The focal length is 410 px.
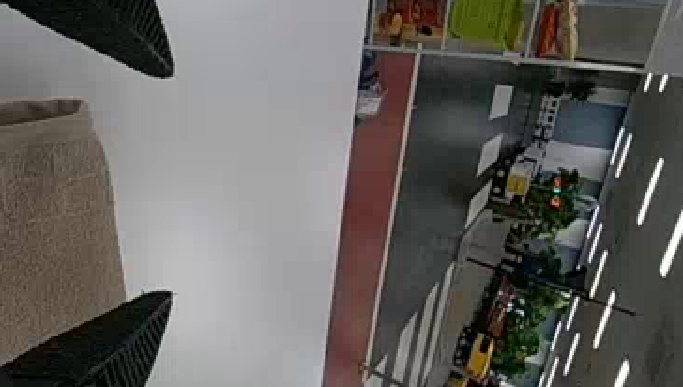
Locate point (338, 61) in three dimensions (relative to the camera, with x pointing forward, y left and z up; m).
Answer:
(0.526, 0.004, 0.173)

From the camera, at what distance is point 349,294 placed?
3.087m

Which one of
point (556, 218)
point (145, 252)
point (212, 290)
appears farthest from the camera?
point (556, 218)

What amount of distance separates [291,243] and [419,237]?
3834 mm

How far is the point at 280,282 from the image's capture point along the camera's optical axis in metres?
0.543

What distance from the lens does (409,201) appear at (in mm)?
3680

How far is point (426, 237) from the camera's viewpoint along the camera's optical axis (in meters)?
4.519

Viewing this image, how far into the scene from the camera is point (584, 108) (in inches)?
440.46

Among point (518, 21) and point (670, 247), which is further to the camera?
point (670, 247)

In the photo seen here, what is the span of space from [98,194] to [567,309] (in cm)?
1064.7

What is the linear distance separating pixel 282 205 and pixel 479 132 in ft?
18.721

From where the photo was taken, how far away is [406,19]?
149.6 cm

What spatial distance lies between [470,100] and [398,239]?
7.045 ft

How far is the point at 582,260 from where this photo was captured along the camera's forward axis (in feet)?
32.927

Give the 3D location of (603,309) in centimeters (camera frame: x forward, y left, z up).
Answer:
(743.2, -475.6, -209.8)

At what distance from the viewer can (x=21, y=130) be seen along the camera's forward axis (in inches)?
8.35

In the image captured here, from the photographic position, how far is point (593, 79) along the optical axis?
11893 millimetres

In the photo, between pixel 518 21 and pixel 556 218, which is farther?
pixel 556 218

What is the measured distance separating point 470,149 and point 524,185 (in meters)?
3.496

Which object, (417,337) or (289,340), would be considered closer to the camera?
(289,340)

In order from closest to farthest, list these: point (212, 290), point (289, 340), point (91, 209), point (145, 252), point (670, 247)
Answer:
point (91, 209) < point (145, 252) < point (212, 290) < point (289, 340) < point (670, 247)

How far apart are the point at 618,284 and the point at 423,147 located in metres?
6.033

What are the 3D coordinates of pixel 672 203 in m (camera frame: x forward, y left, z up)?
(5.838, -4.751, -0.147)
